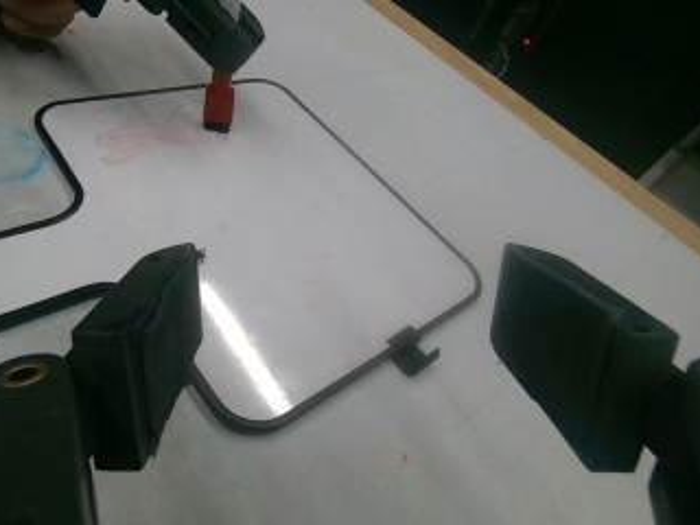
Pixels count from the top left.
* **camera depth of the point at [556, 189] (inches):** 14.2
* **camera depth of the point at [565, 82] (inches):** 66.1
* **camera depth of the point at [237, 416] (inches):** 6.4
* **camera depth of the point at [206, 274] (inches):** 7.8
